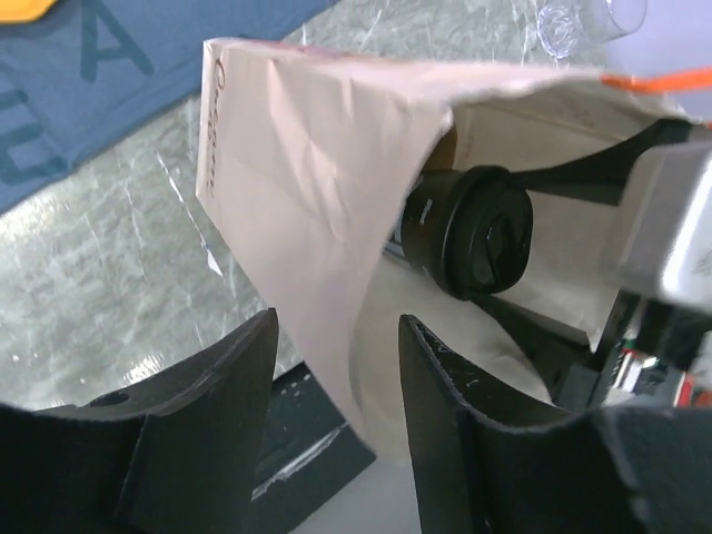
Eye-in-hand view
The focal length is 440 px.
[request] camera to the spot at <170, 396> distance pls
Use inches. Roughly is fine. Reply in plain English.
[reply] Measured from the camera, the spot at <170, 396> is 3 in away.
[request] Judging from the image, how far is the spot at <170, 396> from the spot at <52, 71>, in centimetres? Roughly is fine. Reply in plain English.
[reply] The real-world distance between the spot at <170, 396> and the spot at <52, 71> is approximately 33 cm.
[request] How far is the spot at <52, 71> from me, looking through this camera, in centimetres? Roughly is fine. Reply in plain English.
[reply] The depth of the spot at <52, 71> is 30 cm.
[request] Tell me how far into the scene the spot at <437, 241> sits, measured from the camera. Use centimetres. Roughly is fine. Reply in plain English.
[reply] The spot at <437, 241> sits 25 cm from the camera.
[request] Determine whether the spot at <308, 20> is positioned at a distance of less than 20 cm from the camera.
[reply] No.
